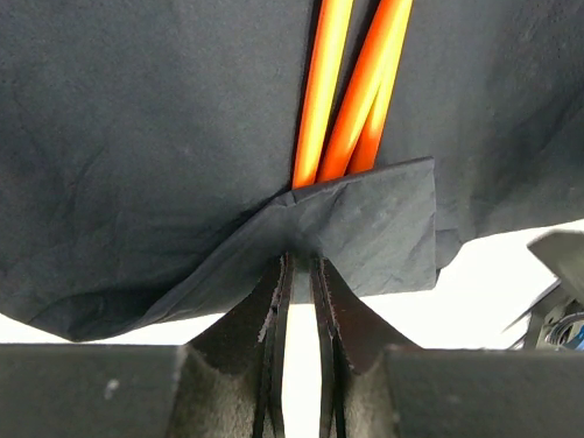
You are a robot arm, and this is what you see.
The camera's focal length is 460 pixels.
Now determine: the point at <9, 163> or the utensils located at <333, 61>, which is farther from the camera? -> the utensils located at <333, 61>
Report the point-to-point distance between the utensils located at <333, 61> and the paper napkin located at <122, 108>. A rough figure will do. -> 2 inches
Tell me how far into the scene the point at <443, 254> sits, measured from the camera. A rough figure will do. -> 8 inches
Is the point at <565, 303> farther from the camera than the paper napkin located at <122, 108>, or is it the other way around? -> the point at <565, 303>
